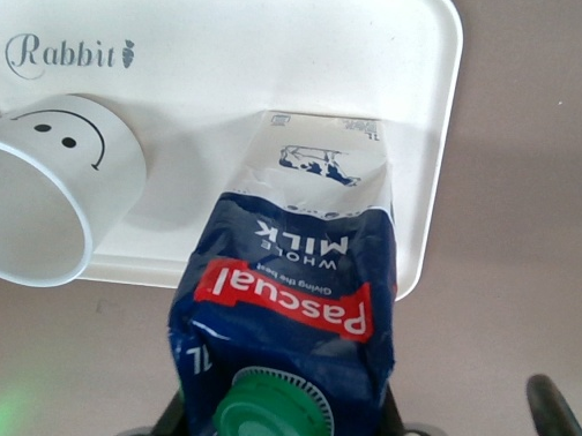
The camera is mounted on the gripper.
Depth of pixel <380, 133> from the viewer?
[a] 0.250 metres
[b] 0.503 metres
a
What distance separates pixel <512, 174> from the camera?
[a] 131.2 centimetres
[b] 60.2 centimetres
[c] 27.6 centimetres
c
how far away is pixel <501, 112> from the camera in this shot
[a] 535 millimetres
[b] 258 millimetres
b
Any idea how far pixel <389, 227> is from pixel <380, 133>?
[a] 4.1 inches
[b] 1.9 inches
a
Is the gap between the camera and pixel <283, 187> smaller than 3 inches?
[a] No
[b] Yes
a
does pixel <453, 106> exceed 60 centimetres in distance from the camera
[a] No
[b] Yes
a
